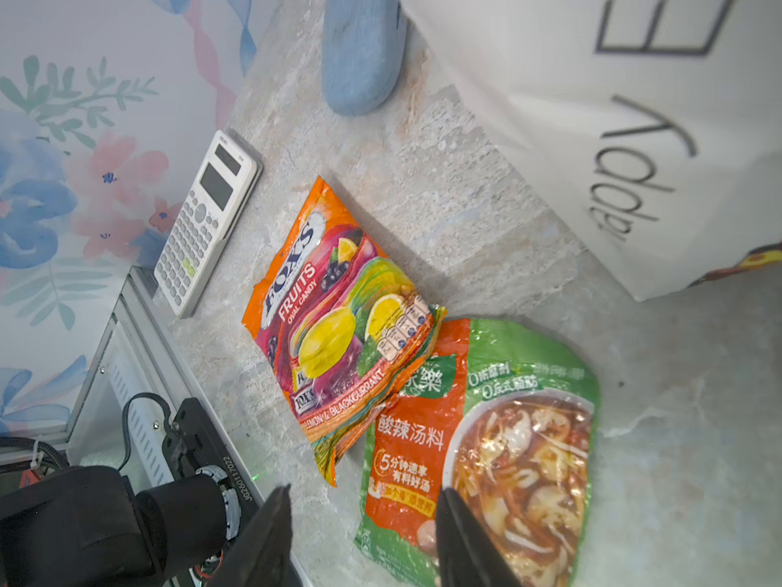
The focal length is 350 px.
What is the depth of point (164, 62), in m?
0.361
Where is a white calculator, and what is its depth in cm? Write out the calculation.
Position in the image: (227, 177)
Endpoints: (167, 299), (240, 147)
Apparent size = √((240 − 167)² + (299 − 147)²) = 169 px
Physical size ≈ 16.5 cm
Distance from the camera = focal length × physical size / apparent size = 350 × 16.5 / 169 = 34.2 cm
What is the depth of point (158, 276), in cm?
38.4
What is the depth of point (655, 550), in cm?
15.1
